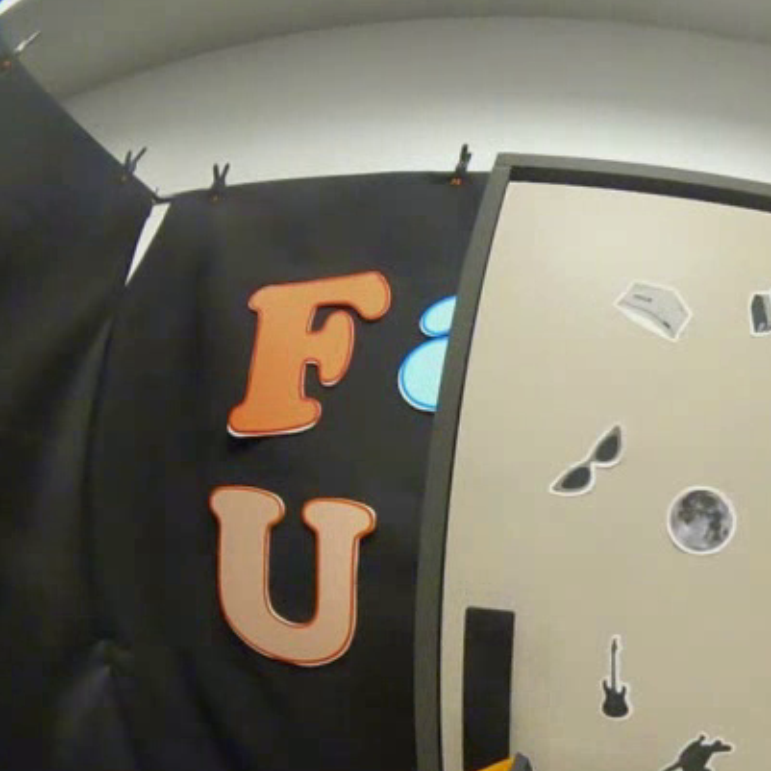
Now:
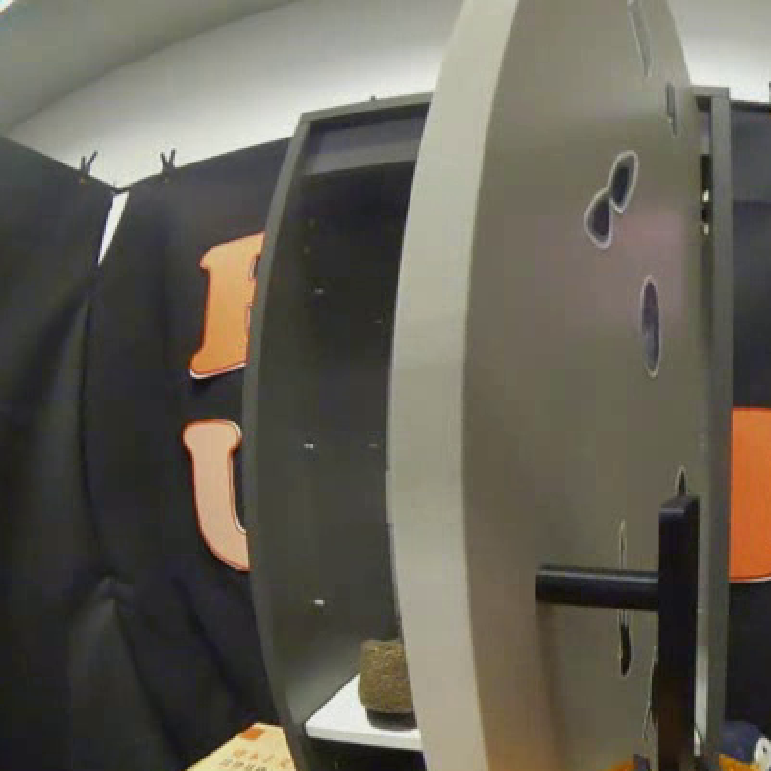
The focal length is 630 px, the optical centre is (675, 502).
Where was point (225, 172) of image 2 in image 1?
[286, 201]
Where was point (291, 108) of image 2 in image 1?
[348, 156]
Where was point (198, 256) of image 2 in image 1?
[247, 294]
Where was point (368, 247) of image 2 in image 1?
hidden
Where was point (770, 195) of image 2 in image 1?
out of view
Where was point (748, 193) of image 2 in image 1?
out of view
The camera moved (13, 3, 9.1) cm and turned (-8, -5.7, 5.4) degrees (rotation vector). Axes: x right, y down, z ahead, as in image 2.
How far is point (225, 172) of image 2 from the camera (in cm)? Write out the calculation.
Same point in image 1: (286, 201)
Lens distortion: too large to triangulate
Depth ≈ 81.5 cm
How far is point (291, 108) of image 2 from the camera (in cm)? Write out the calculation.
Same point in image 1: (348, 156)
Lens distortion: too large to triangulate
Depth ≈ 91.8 cm
